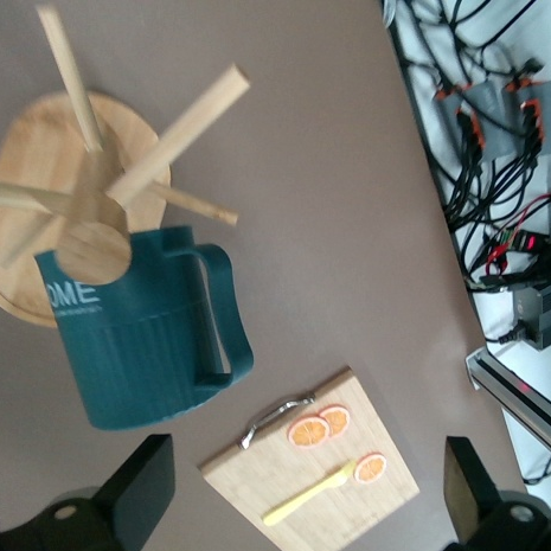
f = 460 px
Is the gripper pointing at the cup at (140, 334) tightly enough, meaning within 4 cm?
(a) No
(b) Yes
Answer: (a)
How far ahead of the fingertips, in the direction they point, is the cup at (140, 334)?
(a) 7 cm
(b) 4 cm
Answer: (a)
